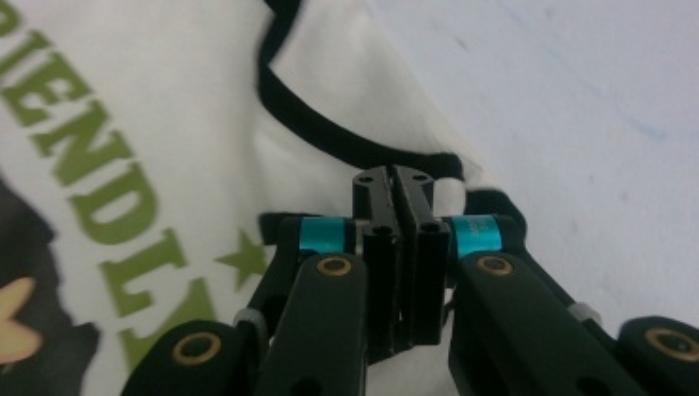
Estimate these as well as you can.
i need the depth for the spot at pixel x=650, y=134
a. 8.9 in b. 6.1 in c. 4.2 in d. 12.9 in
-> b.
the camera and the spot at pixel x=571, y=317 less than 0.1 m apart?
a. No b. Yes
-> b.
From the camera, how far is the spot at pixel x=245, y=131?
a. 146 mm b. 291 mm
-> a.
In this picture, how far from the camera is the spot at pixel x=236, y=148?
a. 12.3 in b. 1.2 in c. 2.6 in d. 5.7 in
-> d.
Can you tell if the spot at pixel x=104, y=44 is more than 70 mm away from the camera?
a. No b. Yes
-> b.
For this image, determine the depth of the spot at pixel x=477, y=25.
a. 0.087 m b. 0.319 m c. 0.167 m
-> c.
